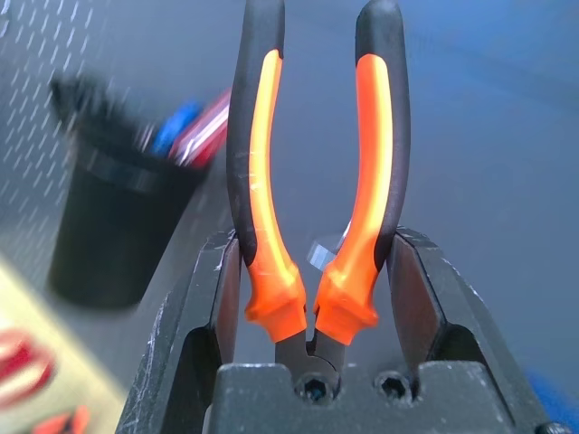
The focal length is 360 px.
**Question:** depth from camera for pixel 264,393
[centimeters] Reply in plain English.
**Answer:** The range from the camera to pixel 264,393 is 6.6 cm.

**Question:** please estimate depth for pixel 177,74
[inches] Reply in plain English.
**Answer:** Relative to the camera, pixel 177,74 sits at a depth of 11.7 in.

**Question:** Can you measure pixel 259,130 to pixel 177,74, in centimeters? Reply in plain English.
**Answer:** The Euclidean distance from pixel 259,130 to pixel 177,74 measures 21.7 cm.

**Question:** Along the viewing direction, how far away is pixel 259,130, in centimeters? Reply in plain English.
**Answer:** The z-distance from the camera to pixel 259,130 is 11.8 cm.

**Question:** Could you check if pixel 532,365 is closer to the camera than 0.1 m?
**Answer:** nope

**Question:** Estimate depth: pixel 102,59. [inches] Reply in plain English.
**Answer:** The z-distance from the camera to pixel 102,59 is 13.5 in.

